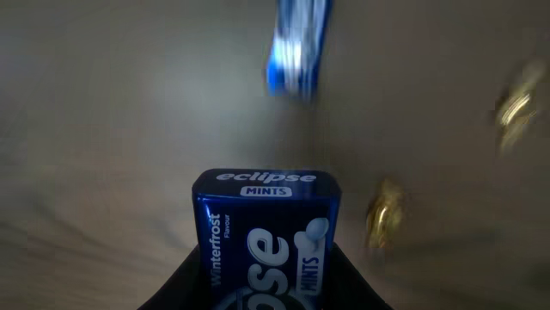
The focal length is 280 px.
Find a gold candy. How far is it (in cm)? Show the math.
Pixel: (384, 216)
Edges: (379, 247), (390, 181)
Size in pixels = √((390 − 379)² + (247 − 181)²) = 67 px
True size ≈ 5.9 cm
Depth = focal length × true size ÷ size in pixels = 280 × 5.9 ÷ 67 = 24.7 cm
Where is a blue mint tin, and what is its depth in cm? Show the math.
Pixel: (268, 227)
Edges: (198, 239), (333, 239)
Size in pixels = 333 − 198 = 135 px
True size ≈ 3.1 cm
Depth = focal length × true size ÷ size in pixels = 280 × 3.1 ÷ 135 = 6.4 cm
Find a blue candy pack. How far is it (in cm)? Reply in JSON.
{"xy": [298, 46], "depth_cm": 22.1}
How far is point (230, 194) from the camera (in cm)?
6.4
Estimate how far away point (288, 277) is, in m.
0.068
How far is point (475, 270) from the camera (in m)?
0.243
